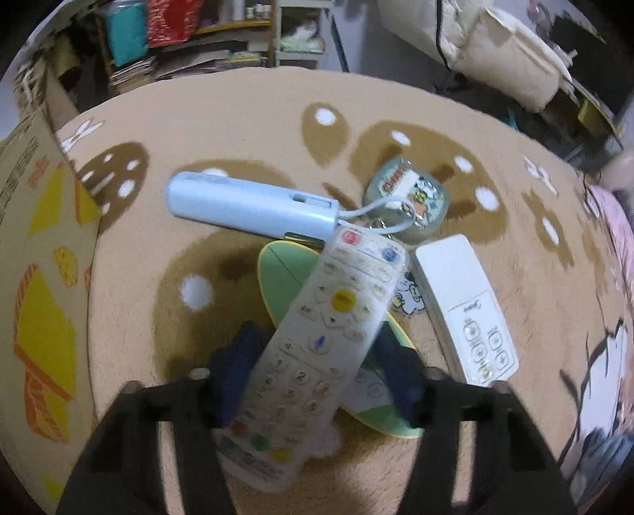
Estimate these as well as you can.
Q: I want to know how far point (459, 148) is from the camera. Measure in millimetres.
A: 220 mm from the camera.
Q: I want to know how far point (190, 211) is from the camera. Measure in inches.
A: The camera is 5.4 in from point (190, 211).
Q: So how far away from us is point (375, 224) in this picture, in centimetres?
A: 15.6 cm or so.
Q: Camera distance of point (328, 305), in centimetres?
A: Depth: 11.1 cm.
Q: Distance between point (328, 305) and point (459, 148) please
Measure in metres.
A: Somewhere around 0.243 m.
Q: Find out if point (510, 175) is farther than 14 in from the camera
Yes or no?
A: no
